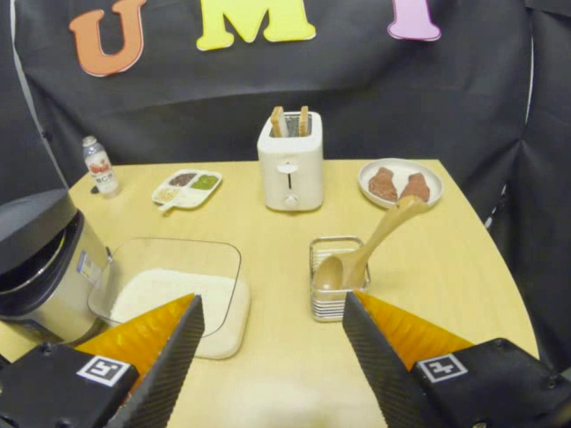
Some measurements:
* **point (159, 376) depth estimate:** 3.0 in
* **point (461, 183) depth estimate:** 34.6 in
* **sensor-to-point (122, 363) distance:** 2.7 in
* **distant one of point (353, 126), point (309, 205):** point (353, 126)
* **camera distance point (104, 93) minus point (165, 235):** 7.2 in
